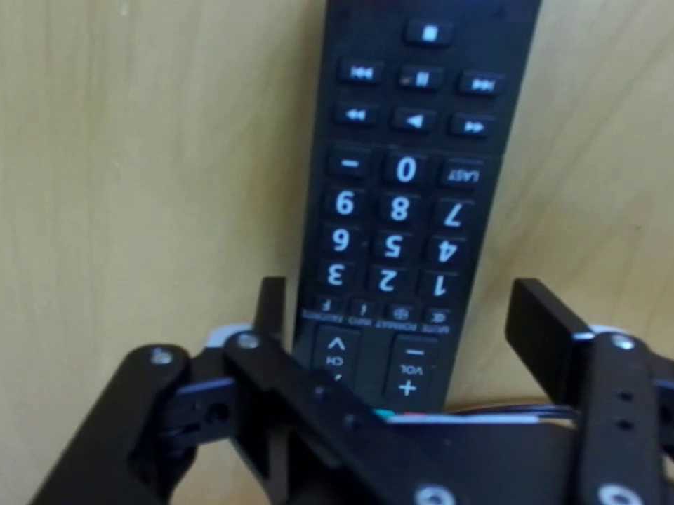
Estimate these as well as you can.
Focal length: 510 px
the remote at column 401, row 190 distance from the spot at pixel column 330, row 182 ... 1.9 cm
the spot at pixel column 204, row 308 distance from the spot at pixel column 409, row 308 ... 7.6 cm
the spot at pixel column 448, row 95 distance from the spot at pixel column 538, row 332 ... 6.9 cm
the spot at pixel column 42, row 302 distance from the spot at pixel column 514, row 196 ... 16.7 cm
